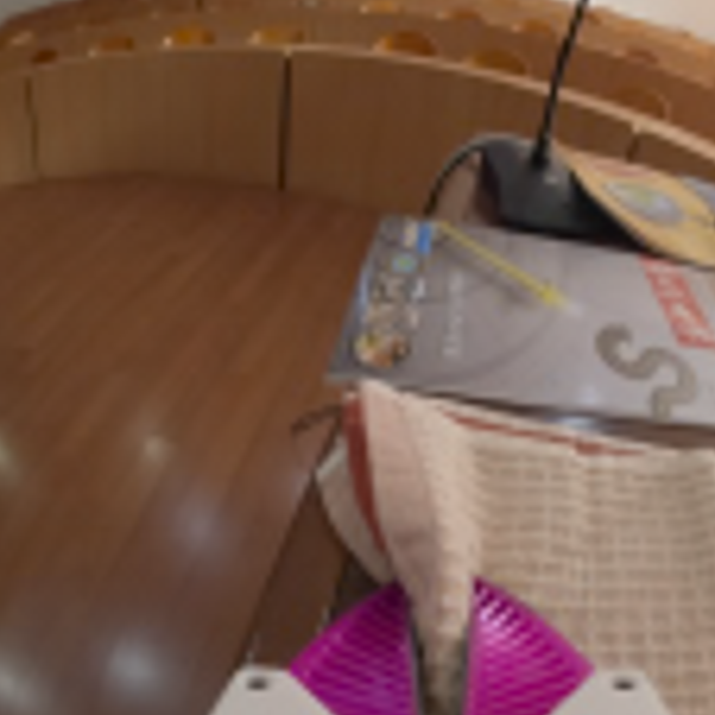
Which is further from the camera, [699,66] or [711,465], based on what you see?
[699,66]

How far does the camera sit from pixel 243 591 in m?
1.176

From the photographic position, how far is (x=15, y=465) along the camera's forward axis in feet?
4.585

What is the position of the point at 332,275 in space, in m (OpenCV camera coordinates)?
(-0.108, -0.334, 2.239)

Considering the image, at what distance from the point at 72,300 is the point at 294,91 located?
1.435 meters

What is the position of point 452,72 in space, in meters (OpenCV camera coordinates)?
(0.365, -1.221, 2.124)

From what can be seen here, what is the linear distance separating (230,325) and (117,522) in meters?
0.862

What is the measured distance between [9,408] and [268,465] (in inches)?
37.33

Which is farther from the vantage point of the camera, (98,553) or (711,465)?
(98,553)

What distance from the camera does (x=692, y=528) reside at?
202 millimetres

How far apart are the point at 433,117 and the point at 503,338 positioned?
2239mm

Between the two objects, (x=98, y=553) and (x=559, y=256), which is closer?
(x=559, y=256)

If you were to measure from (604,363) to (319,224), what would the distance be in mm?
2389

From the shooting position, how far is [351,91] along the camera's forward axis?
2.405m

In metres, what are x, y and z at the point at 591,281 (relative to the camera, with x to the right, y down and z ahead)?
(0.173, -0.058, 0.385)

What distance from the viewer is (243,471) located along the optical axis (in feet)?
4.776

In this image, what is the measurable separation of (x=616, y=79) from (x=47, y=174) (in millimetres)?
3606

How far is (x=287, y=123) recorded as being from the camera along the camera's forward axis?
2.635m

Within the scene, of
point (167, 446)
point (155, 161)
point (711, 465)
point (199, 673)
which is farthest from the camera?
point (155, 161)

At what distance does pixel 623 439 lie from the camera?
0.260m

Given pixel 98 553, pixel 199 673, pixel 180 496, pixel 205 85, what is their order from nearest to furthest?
pixel 199 673
pixel 98 553
pixel 180 496
pixel 205 85

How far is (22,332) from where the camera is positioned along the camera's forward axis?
6.179 ft

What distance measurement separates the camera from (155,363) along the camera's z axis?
177.4cm
